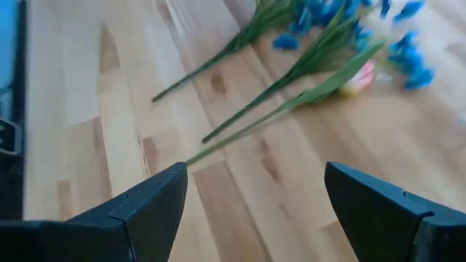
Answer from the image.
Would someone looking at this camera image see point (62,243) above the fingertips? No.
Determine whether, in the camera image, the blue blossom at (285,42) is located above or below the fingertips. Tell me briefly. In the camera image, the blue blossom at (285,42) is above the fingertips.
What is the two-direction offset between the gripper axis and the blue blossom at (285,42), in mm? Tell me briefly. Shift 52mm to the right and 57mm up.
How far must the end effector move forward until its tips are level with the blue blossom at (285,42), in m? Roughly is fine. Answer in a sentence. The forward distance from the fingertips along the approach axis to the blue blossom at (285,42) is 0.25m.
